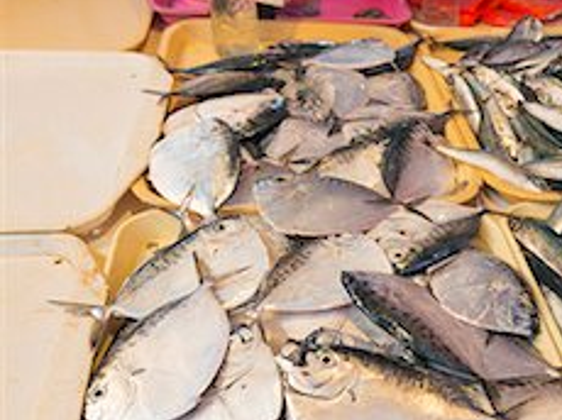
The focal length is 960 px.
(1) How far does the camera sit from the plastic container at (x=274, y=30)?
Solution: 1.129 metres
